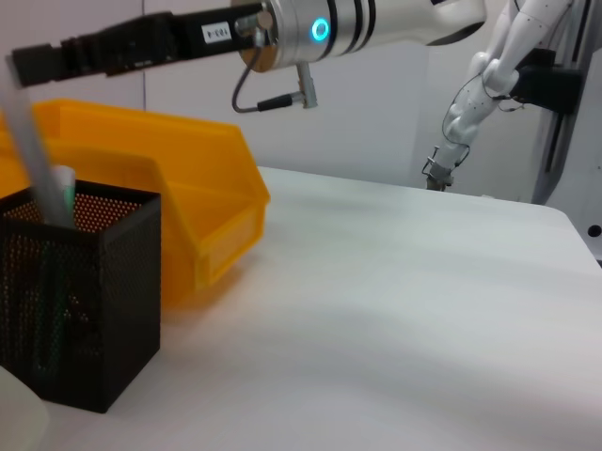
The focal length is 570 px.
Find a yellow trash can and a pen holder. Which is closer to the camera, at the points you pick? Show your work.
Yellow trash can: at (203, 169), depth ~ 51.0 cm
Pen holder: at (80, 290), depth ~ 29.5 cm
Depths: 29.5 < 51.0
Answer: pen holder
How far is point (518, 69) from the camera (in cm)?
182.0
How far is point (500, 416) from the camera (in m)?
0.347
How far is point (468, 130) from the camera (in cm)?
186.0
